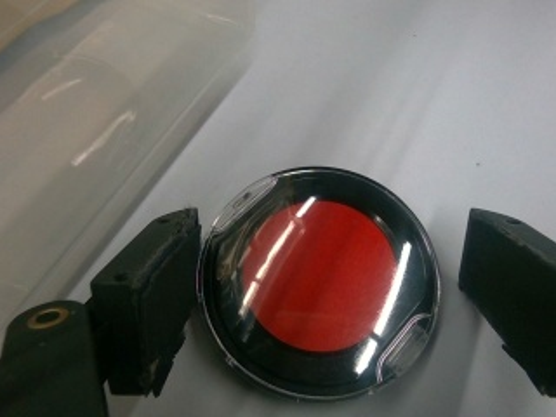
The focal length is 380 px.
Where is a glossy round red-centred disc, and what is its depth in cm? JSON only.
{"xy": [318, 261], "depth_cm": 8.9}
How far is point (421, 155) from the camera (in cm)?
12.9
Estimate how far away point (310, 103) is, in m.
0.140
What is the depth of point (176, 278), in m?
0.077
